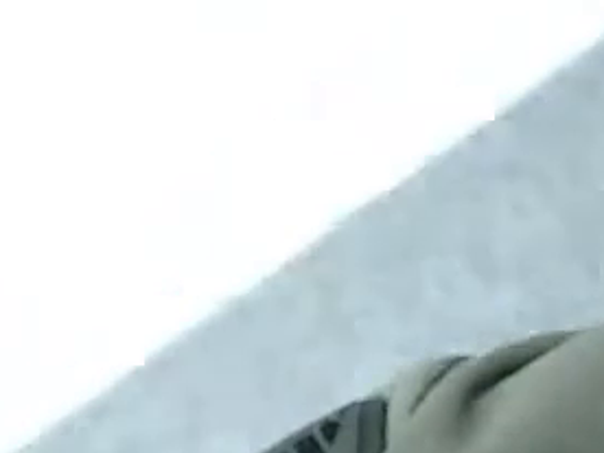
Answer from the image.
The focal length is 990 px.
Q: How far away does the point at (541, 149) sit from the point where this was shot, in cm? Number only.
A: 43.4
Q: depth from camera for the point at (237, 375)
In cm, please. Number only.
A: 46.9
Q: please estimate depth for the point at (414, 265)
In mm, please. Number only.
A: 441
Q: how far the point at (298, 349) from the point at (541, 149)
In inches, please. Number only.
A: 5.6
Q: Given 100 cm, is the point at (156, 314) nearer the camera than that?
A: yes
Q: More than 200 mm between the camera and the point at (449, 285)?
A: yes
